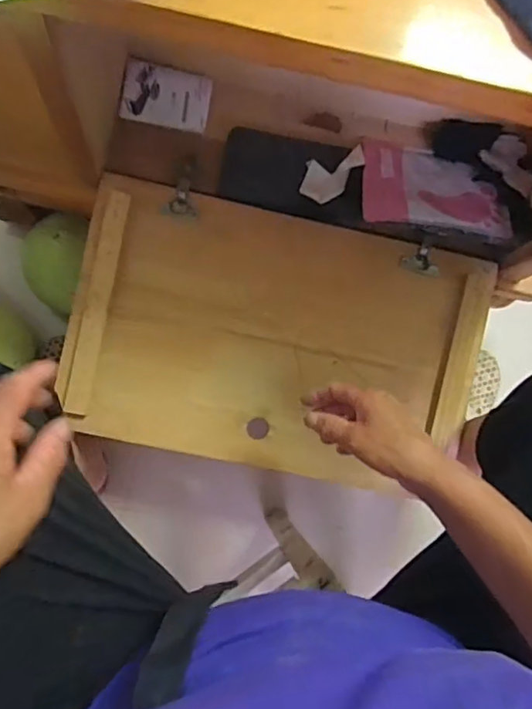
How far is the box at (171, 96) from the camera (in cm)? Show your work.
Edge pixels: (122, 87), (210, 106)
Actual span ≈ 10.6 cm
Apparent span = √((210 − 122)² + (106 − 87)²) = 90 px
Focal length ≈ 570 px
Depth = focal length × actual span ÷ apparent span = 570 × 10.6 ÷ 90 = 67.1 cm
